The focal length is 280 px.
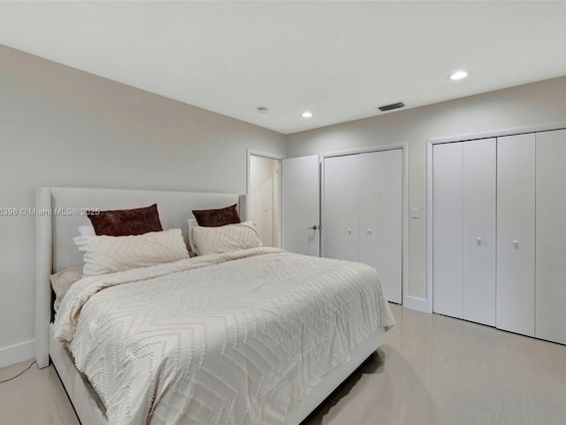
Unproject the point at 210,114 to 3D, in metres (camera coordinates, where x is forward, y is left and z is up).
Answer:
(3.51, 0.88, 1.21)

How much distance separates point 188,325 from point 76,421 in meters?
1.13

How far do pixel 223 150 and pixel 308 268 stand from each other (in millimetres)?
2181

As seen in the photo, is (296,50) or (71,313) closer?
(71,313)

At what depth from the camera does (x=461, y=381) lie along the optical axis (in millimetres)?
1920

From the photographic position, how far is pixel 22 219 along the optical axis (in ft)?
7.33

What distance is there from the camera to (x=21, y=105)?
2.21m

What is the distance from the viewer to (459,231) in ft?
9.81

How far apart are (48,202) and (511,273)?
4.09 meters

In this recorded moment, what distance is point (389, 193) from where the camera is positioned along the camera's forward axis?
3501 mm

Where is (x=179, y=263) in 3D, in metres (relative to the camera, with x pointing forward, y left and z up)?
(2.19, 0.78, -0.39)

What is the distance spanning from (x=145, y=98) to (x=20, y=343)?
235cm

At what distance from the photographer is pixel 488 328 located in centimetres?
278

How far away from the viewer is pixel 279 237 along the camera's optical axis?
4656 mm

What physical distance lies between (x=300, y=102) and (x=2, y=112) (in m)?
2.52

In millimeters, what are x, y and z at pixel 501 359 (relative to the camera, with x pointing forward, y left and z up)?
(2199, -1739, -1167)

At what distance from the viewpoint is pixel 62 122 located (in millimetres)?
2405

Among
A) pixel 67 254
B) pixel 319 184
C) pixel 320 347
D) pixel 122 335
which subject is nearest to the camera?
pixel 122 335

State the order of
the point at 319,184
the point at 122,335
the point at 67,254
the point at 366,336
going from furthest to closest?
the point at 319,184
the point at 67,254
the point at 366,336
the point at 122,335

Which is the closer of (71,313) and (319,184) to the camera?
(71,313)

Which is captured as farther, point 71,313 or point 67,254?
point 67,254

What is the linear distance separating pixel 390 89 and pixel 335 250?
7.20ft

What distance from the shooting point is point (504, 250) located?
8.93ft
